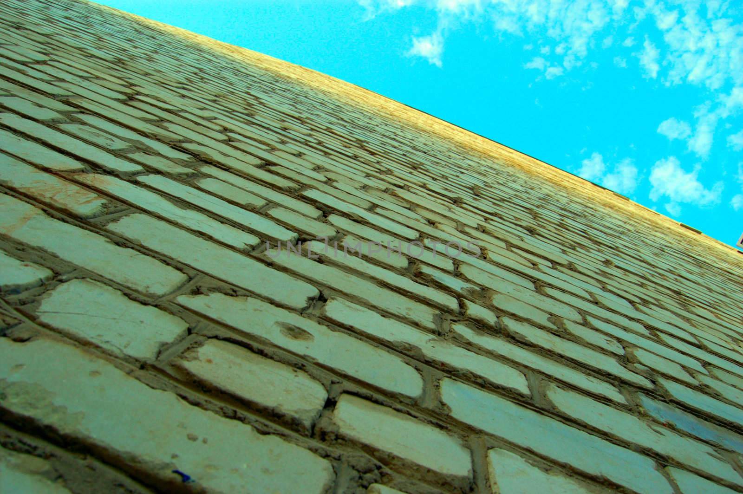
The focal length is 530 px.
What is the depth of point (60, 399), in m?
0.339
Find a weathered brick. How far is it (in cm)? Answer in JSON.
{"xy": [309, 340], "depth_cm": 48.2}
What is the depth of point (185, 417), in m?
0.361
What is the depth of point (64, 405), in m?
0.336
